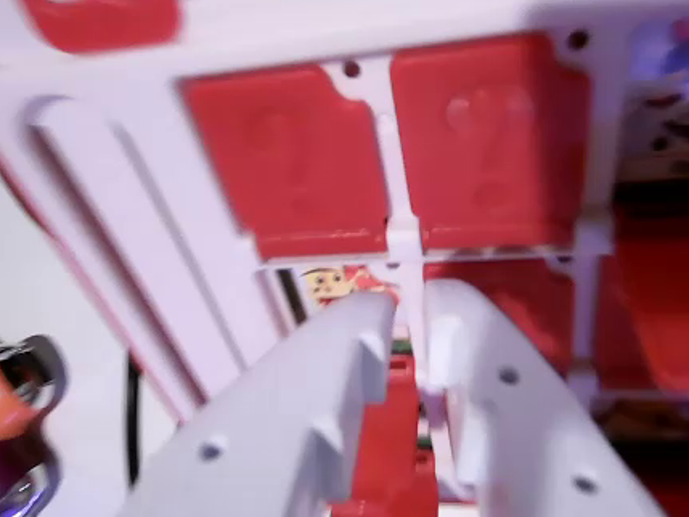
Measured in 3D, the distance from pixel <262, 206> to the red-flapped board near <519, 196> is 1.7 in.
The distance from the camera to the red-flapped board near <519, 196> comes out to 3.5 in.
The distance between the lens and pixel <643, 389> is 4.5 in.
